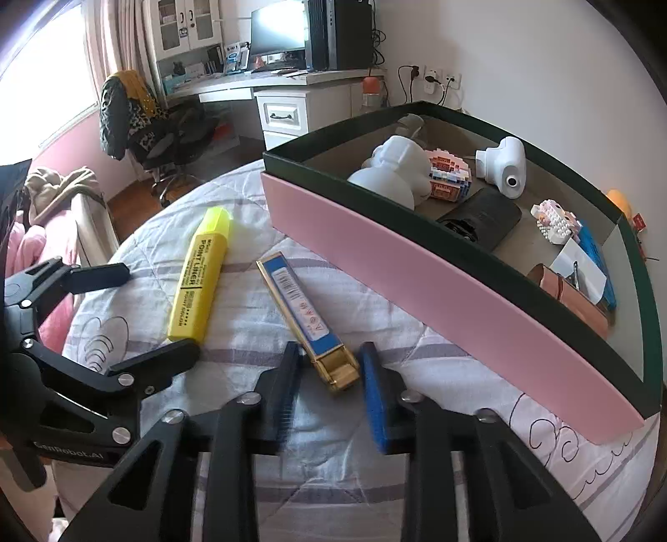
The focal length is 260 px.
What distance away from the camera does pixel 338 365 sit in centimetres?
10.4

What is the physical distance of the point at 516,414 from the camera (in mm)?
92

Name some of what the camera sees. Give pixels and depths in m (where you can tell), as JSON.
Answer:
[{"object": "monitor", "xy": [278, 36]}, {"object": "office chair", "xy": [165, 138], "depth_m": 1.180}, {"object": "white desk", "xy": [283, 81], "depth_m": 0.697}]

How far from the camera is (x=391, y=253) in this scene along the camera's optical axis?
0.114 meters

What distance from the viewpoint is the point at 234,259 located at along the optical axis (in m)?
0.159

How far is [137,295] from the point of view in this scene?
0.141 meters

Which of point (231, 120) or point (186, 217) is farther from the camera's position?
point (231, 120)

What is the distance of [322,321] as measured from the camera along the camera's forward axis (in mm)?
113

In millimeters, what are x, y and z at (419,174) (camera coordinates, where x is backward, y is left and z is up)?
(-141, -56, 68)

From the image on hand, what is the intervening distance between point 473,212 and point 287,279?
137 mm

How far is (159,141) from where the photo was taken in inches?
46.18

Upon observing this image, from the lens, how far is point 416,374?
0.112 m

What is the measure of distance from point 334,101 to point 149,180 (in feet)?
6.078

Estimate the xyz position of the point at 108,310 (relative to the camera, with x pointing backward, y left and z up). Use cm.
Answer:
(-13.4, 15.8, -1.8)

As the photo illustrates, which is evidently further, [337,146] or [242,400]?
[337,146]

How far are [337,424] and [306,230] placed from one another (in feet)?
0.350

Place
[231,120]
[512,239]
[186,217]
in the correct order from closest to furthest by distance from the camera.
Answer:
[512,239] → [186,217] → [231,120]

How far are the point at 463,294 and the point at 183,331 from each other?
13.5cm
